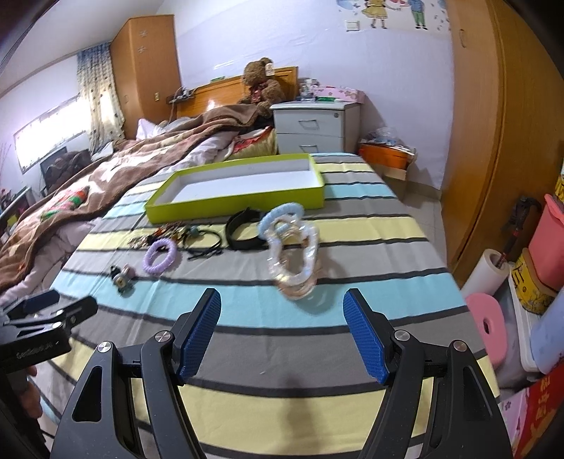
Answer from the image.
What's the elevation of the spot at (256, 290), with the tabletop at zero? 0.0 cm
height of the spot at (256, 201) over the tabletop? 1.9 cm
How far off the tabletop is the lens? 16.2 cm
